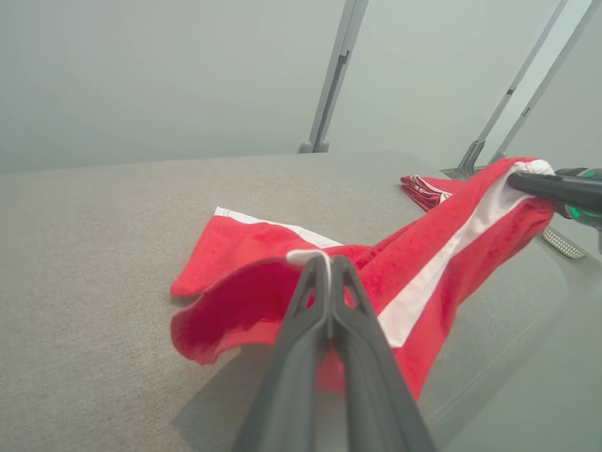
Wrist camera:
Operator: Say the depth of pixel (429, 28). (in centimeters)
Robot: I'd say 93.2 cm.
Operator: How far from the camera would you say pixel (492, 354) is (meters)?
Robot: Estimated at 0.405 m.
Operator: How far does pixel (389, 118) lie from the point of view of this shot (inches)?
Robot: Close to 43.8 in.
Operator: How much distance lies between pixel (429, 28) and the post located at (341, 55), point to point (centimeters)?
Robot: ~31.5 cm
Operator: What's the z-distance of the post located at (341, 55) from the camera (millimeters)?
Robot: 857 mm.
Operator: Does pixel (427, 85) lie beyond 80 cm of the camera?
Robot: Yep.
